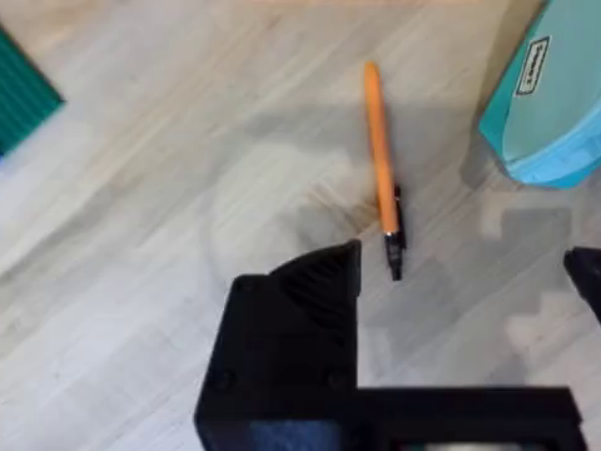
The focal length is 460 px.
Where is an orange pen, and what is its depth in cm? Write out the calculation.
Location: (380, 149)
Opposite edges: (369, 60), (399, 280)
Size in pixels = √((399 − 369)² + (280 − 60)²) = 222 px
Physical size ≈ 15.4 cm
Depth = focal length × physical size ÷ size in pixels = 460 × 15.4 ÷ 222 = 31.9 cm
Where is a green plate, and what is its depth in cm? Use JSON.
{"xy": [0, 87], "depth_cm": 32.4}
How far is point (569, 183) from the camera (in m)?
0.303
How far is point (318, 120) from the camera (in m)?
0.323
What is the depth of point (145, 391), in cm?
33.4
